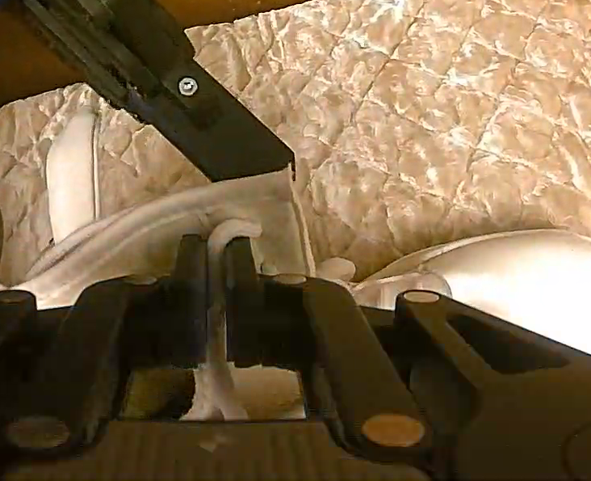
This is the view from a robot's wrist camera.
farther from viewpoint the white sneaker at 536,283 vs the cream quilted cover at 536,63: cream quilted cover
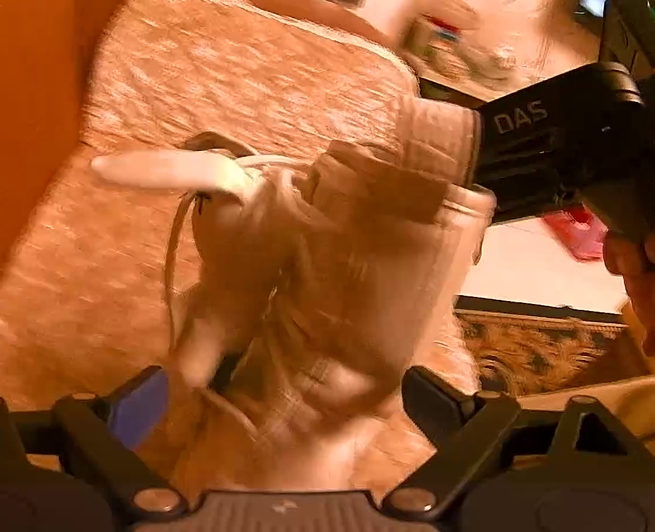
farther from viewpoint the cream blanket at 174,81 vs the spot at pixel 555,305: spot at pixel 555,305
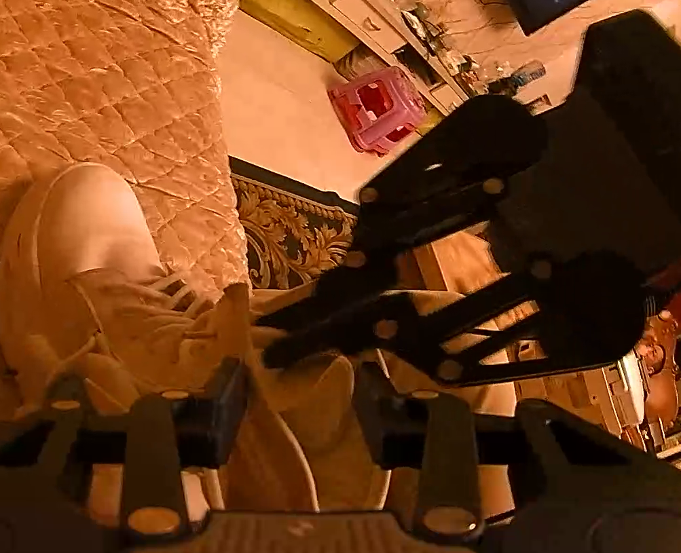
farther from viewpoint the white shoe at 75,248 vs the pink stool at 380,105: pink stool
